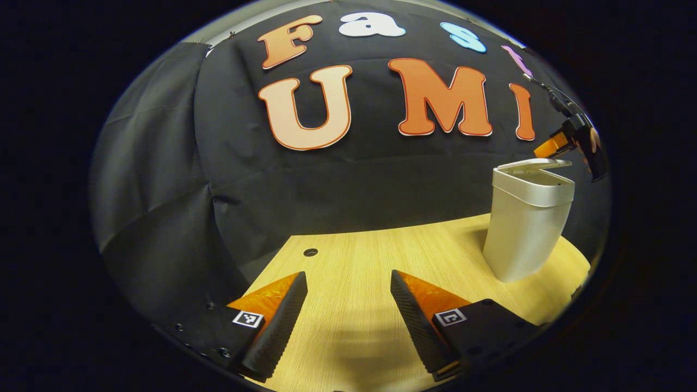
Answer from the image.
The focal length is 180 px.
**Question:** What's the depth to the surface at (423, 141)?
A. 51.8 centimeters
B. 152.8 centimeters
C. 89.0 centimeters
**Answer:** A

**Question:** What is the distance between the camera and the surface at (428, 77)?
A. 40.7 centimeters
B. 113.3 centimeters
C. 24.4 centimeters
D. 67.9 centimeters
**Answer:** A

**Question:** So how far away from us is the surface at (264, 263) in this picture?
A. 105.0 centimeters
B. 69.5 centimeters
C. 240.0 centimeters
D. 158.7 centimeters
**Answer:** B

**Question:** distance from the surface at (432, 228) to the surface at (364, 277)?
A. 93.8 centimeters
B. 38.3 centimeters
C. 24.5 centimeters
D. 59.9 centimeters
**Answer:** B

